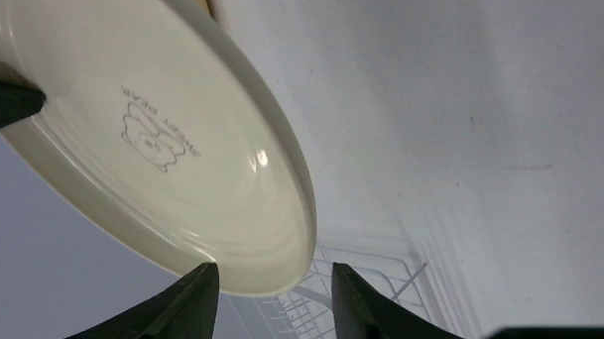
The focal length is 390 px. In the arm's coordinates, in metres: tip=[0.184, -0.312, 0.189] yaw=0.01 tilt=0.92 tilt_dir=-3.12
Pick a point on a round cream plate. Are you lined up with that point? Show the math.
Round cream plate: at (160, 133)
Spot straight below the gripper: (538, 99)
Offset right in the picture ≈ -0.087 m
Offset up in the picture ≈ 0.012 m (measured in the arm's xy plane; from this camera angle, the point appears below the landing spot)
Picture right, in the arm's axes = (cos(yaw), sin(yaw)) = (cos(0.01), sin(0.01)) = (1.000, 0.010)
Picture up, in the arm's axes = (-sin(yaw), cos(yaw)) = (-0.010, 1.000)
Move = offset right · picture right + offset up · picture up = -0.087 · (1.000, 0.010) + 0.012 · (-0.010, 1.000) = (-0.087, 0.011) m
New position = tip + move = (0.184, -0.312) + (-0.087, 0.011) = (0.097, -0.301) m
Distance to move = √((-0.087)² + 0.011²) = 0.088 m
Lined up (within 0.02 m)? 0.088 ≥ 0.02, so no
